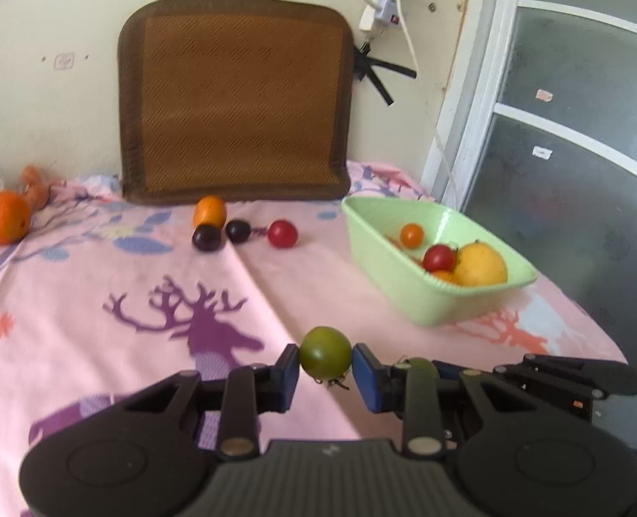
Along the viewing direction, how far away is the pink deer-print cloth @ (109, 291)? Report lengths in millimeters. 211
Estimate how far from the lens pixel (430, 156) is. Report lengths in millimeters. 701
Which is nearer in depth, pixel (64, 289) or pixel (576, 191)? pixel (64, 289)
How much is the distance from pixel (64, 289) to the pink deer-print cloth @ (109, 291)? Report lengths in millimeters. 45
